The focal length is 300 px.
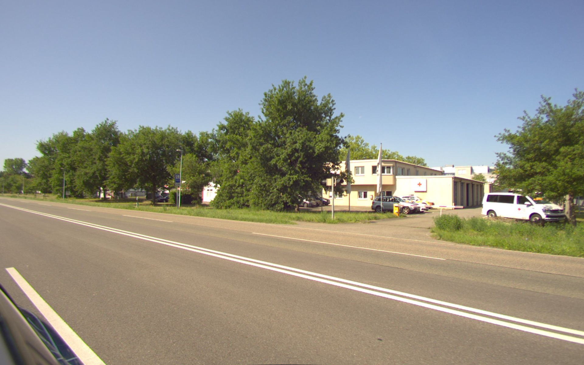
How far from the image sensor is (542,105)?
616 inches

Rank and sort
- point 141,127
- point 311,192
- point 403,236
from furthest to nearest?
point 141,127
point 311,192
point 403,236

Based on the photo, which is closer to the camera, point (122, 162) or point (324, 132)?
point (324, 132)

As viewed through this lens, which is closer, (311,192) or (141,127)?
(311,192)

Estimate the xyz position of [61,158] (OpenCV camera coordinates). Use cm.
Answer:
(-4582, -458, 6166)

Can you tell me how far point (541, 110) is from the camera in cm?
1545

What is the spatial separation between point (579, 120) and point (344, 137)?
15031mm

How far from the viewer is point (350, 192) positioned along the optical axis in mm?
27301

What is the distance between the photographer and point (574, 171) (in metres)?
12.5

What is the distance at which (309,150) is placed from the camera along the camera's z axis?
72.0 feet

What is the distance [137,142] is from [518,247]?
3901 cm

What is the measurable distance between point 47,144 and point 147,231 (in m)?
81.8

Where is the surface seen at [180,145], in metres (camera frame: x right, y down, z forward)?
(-14.67, -4.77, 41.54)

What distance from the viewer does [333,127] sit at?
2364cm

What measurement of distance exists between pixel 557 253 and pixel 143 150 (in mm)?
39049

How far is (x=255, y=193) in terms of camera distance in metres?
30.0

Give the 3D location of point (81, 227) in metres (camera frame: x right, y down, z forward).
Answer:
(-7.96, 1.72, 11.70)

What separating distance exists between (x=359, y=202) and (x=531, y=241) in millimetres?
35611

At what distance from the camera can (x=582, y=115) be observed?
14.2 metres

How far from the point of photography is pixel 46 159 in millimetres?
71183

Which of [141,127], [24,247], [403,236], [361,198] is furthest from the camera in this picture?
[361,198]

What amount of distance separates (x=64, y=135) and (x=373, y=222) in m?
83.8
